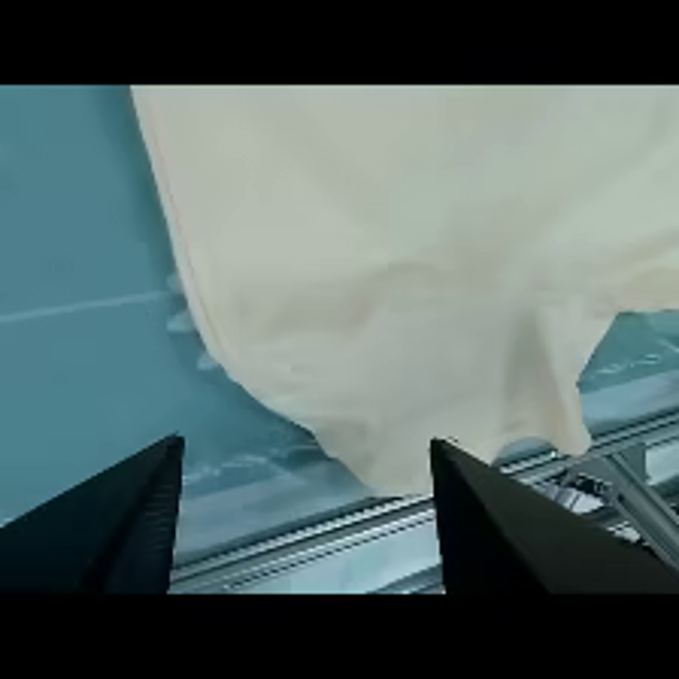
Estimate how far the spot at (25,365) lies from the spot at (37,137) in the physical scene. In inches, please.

3.4 inches

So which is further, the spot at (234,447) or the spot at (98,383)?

the spot at (234,447)

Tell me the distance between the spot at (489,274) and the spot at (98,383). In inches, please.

7.2 inches

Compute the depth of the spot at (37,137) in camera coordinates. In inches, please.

8.3 inches

